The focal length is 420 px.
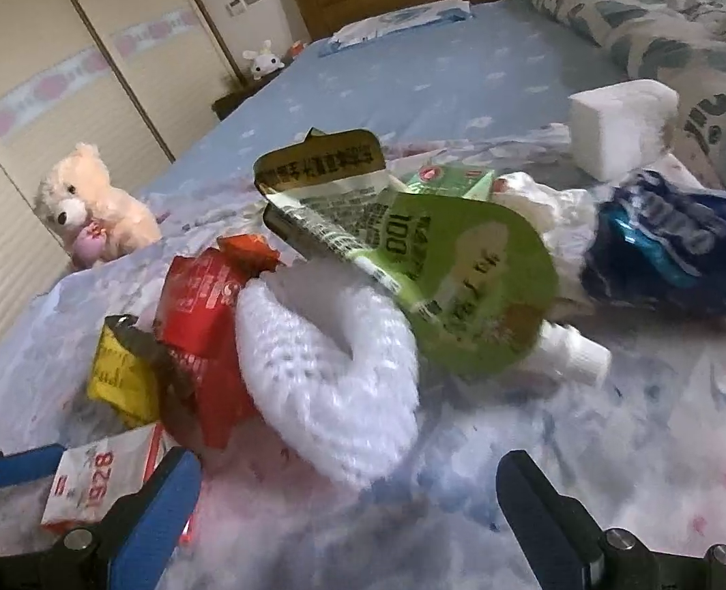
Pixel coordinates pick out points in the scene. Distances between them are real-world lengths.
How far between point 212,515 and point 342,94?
975mm

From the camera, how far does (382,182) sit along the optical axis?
15.3 cm

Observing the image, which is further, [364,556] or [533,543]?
[364,556]

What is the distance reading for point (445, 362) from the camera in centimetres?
14.3

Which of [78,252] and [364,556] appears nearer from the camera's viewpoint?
[364,556]

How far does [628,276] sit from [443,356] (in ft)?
0.245

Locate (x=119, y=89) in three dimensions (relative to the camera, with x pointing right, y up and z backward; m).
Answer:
(-1.102, 0.989, -1.541)

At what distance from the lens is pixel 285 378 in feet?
0.390

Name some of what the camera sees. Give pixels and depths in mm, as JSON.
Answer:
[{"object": "white foam block", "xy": [620, 123], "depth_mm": 193}, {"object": "blue wrapper", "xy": [699, 252], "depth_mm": 112}, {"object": "yellow wrapper", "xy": [122, 375], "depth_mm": 187}, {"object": "green round pouch", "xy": [473, 286], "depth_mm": 126}, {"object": "foam netting", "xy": [330, 375], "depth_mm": 115}, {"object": "red bag", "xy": [200, 334], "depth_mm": 160}]

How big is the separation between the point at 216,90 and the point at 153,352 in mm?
2415

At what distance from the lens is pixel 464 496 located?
125mm

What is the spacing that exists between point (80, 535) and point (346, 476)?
81mm

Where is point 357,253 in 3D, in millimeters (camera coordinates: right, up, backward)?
(-2, 14, -143)

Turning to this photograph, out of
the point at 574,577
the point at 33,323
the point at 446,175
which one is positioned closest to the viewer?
the point at 574,577

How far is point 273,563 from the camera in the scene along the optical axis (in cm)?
12.8

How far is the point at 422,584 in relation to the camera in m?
0.107

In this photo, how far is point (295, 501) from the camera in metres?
0.146

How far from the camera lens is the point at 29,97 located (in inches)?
44.29
